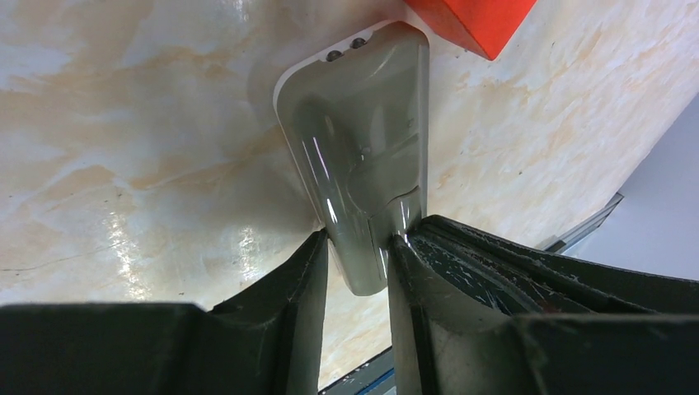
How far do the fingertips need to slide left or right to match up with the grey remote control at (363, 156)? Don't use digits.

right: two millimetres

